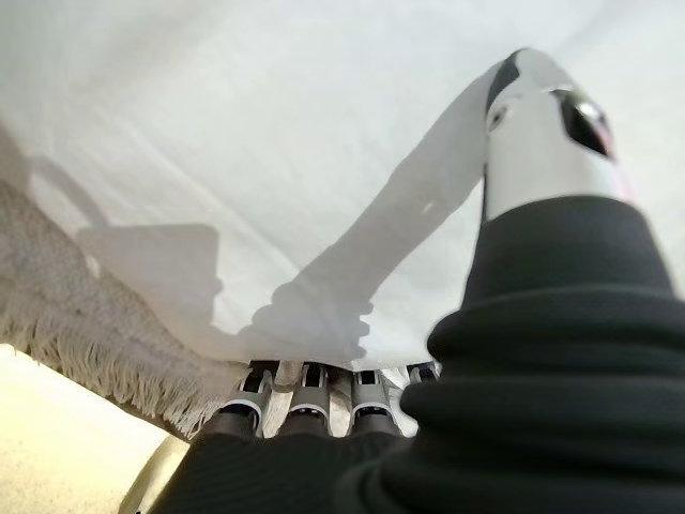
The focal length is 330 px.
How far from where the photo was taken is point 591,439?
41 millimetres

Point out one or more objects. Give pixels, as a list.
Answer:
- pale floor [64,451]
- white sheet [237,140]

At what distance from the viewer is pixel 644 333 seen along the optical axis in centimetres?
4.4
